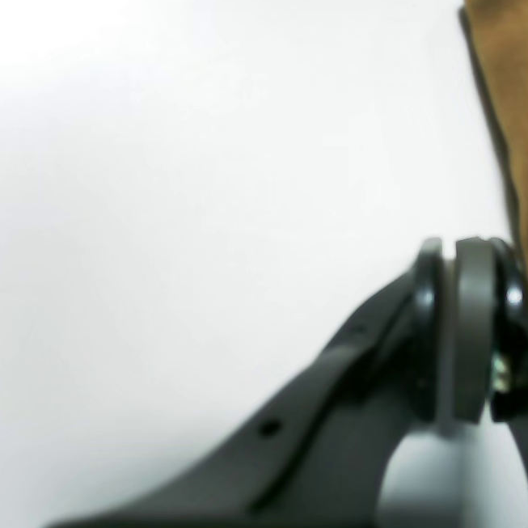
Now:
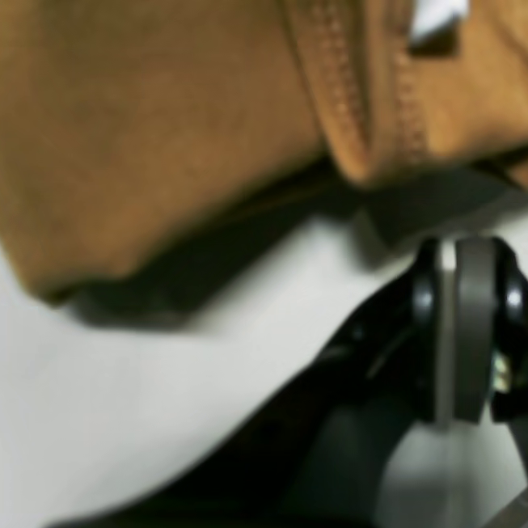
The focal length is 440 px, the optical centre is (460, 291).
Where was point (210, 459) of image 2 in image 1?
on the gripper
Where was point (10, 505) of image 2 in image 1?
[521, 525]
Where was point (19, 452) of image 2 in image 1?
out of view
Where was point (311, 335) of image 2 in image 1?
out of view
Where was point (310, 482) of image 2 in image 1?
on the gripper
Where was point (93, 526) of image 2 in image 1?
on the gripper
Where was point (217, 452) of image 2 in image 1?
on the gripper
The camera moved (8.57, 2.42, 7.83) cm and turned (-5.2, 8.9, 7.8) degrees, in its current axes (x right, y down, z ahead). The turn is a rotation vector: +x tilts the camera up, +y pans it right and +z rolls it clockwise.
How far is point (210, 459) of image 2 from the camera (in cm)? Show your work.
Match in image 1: it moves with the camera, so can't triangulate
Depth ≈ 5.7 cm
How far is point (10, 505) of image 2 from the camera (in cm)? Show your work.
Match in image 1: (521, 525)
Lens distortion: too large to triangulate
Depth ≈ 7.6 cm
